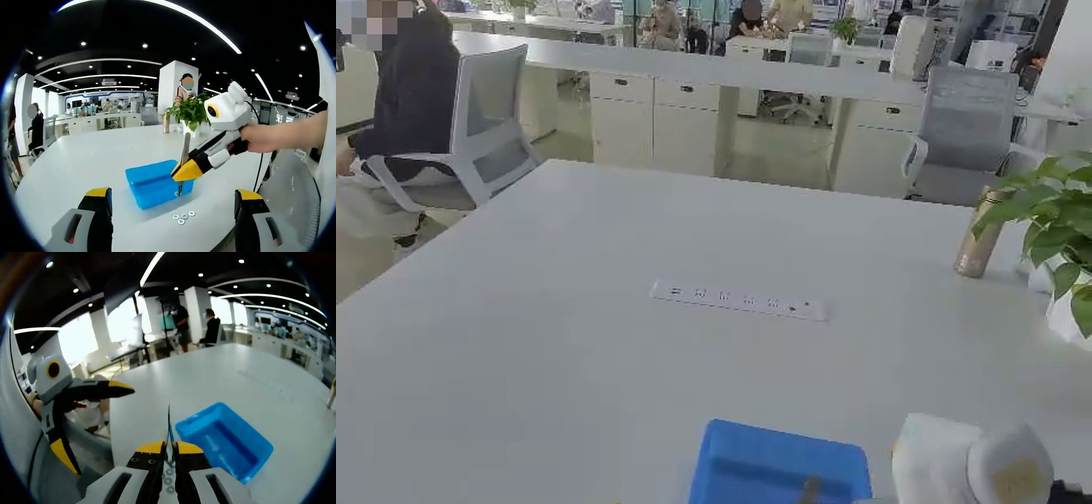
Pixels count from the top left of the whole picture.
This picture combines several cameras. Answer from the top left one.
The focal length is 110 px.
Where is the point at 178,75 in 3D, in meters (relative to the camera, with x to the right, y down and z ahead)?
(0.115, -1.746, 2.833)

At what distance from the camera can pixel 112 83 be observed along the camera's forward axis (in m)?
4.178

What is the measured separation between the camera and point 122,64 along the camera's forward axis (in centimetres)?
296.8

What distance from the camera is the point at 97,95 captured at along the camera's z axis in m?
3.971

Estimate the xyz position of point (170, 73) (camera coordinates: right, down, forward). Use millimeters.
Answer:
(-115, -1871, 2909)

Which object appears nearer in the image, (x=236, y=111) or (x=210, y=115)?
(x=236, y=111)

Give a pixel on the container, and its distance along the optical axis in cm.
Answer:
(158, 181), 32.7 cm

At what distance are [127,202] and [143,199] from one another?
70mm

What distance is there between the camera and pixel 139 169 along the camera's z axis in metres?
0.306

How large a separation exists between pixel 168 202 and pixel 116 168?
24.8 cm

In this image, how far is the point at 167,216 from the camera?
0.204m

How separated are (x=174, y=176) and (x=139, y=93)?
522.4 centimetres

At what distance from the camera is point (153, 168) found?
333 millimetres

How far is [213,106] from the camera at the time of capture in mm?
181

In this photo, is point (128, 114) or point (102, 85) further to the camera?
point (102, 85)

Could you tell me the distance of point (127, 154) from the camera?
505 millimetres

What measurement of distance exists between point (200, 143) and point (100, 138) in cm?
74.1

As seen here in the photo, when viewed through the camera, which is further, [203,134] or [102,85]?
[102,85]
